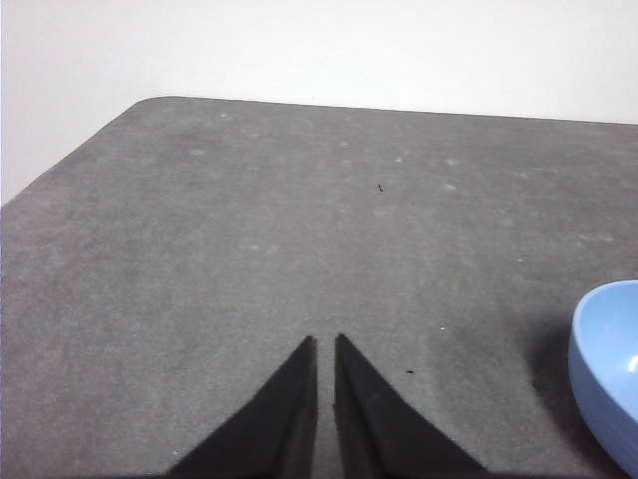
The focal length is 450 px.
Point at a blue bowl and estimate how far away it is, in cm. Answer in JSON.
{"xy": [610, 369], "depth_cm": 26.4}
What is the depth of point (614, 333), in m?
0.266
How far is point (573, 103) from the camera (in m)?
0.691
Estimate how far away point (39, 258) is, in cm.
33.8
